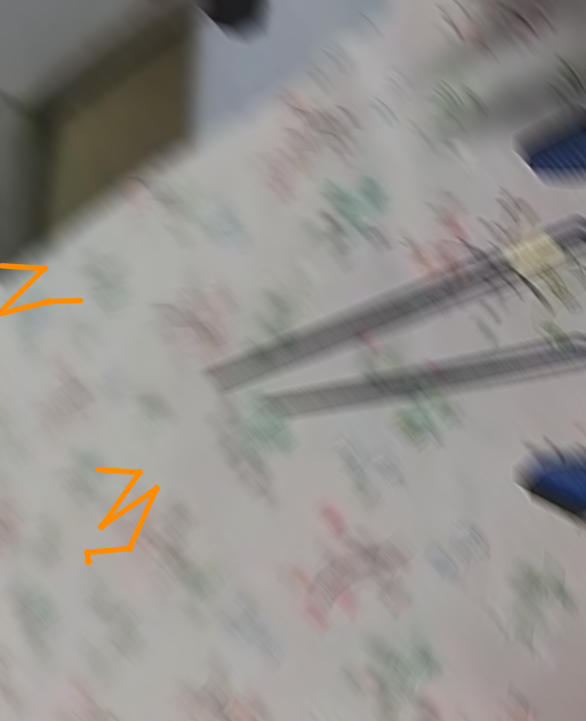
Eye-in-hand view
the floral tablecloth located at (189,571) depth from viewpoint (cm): 32.1
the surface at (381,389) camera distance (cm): 27.1
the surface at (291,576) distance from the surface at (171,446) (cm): 9.7
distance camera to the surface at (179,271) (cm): 35.8
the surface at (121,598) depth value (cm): 34.8
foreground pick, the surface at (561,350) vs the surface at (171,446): surface at (561,350)
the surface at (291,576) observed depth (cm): 28.5
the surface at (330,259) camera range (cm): 29.9
